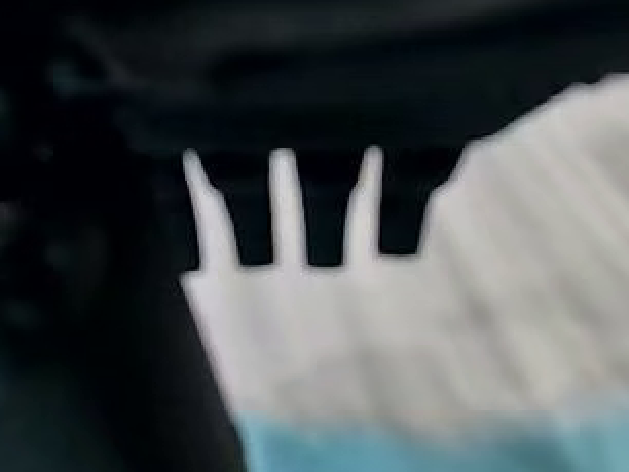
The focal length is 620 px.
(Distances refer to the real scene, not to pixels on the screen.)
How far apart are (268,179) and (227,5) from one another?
0.069m

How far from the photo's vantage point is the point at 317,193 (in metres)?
0.123

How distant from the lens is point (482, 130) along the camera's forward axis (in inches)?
2.88

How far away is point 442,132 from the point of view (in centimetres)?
7.3

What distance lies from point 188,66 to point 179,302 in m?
0.030

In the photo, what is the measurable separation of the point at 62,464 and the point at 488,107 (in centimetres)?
5.9

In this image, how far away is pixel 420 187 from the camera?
0.128 metres

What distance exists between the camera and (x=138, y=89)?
0.061 meters

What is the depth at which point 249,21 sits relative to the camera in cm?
5.6

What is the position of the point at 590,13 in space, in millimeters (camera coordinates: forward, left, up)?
(60, -26, 21)

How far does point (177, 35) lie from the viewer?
0.184 ft

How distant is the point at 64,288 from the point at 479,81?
0.154 ft

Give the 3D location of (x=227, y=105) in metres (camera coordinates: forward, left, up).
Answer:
(0.065, 0.009, 0.013)

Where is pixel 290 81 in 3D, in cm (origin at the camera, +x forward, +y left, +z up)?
(6.3, 0.2, 1.5)

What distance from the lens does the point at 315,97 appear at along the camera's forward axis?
0.214 feet

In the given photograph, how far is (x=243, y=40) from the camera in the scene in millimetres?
57
